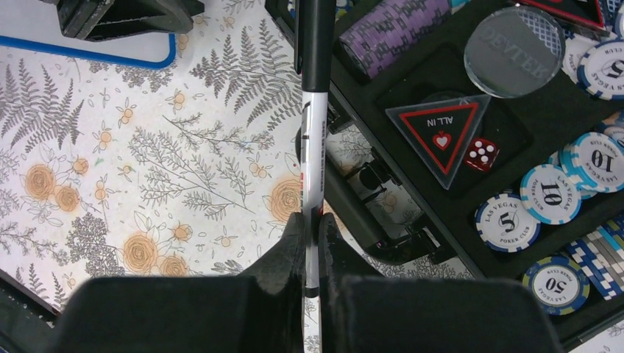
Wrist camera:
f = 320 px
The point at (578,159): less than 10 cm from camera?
no
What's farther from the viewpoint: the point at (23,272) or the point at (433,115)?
the point at (23,272)
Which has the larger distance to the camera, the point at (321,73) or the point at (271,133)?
the point at (271,133)
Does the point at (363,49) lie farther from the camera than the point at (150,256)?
no
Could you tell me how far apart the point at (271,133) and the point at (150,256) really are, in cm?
18 cm
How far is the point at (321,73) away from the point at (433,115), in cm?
13 cm
